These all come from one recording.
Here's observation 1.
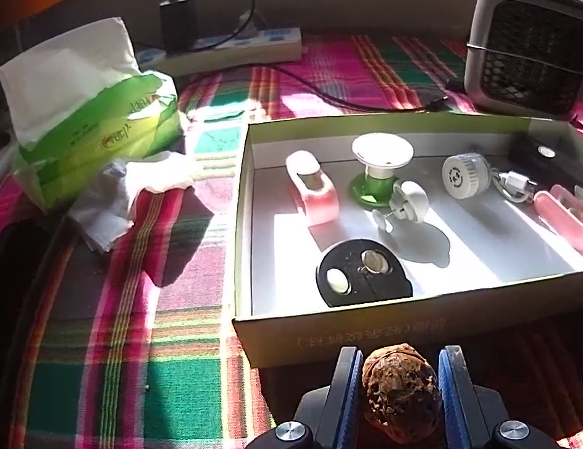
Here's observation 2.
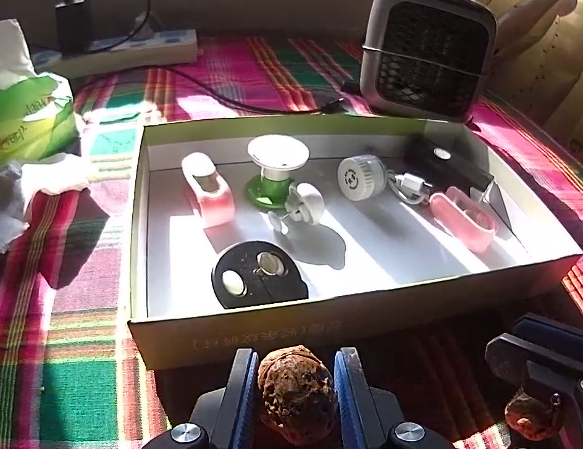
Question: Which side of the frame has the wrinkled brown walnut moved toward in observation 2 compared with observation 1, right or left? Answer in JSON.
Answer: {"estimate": "left"}

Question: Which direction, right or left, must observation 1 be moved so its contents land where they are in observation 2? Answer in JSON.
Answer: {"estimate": "left"}

